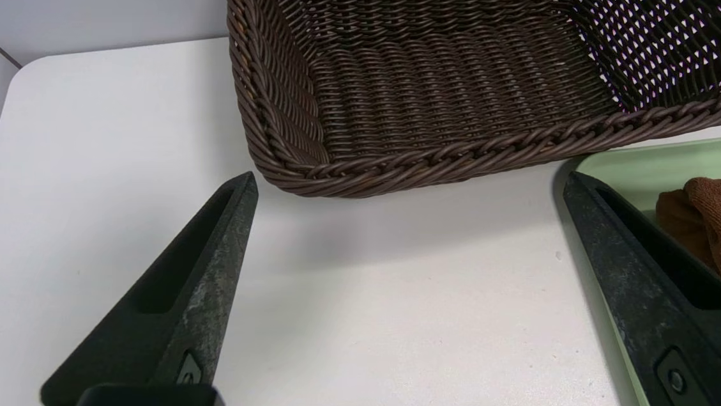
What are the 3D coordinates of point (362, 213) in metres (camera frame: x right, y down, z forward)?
(0.002, 0.008, 0.296)

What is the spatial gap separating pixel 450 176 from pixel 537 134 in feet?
0.161

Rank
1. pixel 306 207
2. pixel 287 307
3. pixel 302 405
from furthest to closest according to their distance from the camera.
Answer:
1. pixel 306 207
2. pixel 287 307
3. pixel 302 405

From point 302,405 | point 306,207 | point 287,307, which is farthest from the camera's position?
point 306,207

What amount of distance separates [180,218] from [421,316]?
183 millimetres

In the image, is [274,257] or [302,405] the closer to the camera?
[302,405]

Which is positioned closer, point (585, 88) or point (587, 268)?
point (587, 268)

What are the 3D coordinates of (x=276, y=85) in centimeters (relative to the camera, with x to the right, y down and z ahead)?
(-4.9, -6.8, 24.1)

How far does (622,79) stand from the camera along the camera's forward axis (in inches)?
12.05

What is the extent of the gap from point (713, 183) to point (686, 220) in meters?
0.026

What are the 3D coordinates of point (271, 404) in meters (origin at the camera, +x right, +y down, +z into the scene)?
(-0.054, 0.121, 0.251)

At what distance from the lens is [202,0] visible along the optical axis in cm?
33.5

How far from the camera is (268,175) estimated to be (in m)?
0.198

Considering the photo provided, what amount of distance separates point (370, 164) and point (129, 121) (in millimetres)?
239

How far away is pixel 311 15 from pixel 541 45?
0.623 ft

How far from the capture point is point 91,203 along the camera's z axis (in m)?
0.308

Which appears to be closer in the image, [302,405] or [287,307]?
[302,405]

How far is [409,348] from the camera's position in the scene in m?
0.260

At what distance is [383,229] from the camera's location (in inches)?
11.43

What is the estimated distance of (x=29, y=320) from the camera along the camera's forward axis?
0.277 metres

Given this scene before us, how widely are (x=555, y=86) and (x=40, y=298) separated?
40.3 cm

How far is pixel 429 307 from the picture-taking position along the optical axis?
0.269m

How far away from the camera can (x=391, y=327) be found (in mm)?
265
